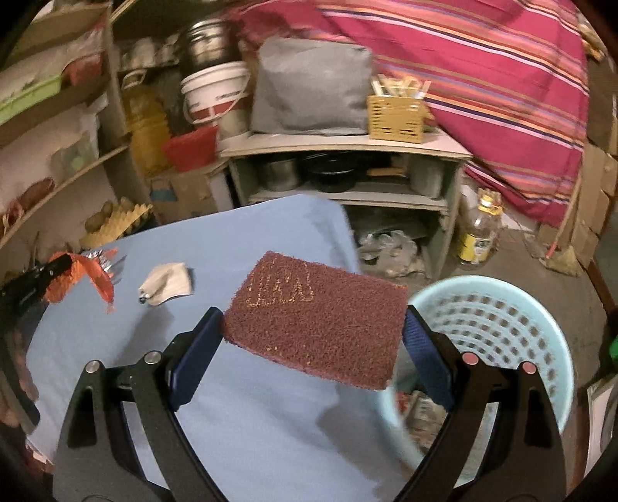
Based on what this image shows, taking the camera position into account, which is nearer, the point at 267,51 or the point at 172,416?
the point at 172,416

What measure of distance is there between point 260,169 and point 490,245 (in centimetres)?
100.4

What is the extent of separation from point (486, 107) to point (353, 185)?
683 millimetres

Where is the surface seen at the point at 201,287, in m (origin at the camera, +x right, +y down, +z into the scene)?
(-0.158, 0.060, 0.322)

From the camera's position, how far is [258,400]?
18.9 centimetres

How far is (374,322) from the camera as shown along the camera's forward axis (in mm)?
98

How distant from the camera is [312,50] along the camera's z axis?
21.61 inches

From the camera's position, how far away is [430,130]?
695 millimetres

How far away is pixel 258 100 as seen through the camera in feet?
2.574

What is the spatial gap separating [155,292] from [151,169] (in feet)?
2.493

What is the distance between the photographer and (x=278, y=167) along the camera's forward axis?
0.814 metres

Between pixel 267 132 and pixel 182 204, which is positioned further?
pixel 267 132

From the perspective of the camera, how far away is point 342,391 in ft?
0.618

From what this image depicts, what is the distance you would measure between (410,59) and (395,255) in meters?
0.784

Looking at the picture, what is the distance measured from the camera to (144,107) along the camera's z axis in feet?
2.246

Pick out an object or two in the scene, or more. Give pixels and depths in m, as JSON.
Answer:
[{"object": "red basin", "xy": [189, 149], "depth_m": 0.692}, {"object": "crumpled beige cloth", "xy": [168, 284], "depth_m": 0.318}, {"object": "light blue perforated basket", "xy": [502, 321], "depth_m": 0.237}, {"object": "white bucket", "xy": [216, 97], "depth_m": 0.754}, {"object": "egg tray", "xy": [116, 224], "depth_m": 0.688}, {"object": "oil bottle", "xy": [479, 236], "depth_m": 0.804}]

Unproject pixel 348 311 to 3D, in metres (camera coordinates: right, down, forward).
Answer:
(0.018, 0.029, 0.103)

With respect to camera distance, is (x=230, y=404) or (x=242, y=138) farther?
(x=242, y=138)
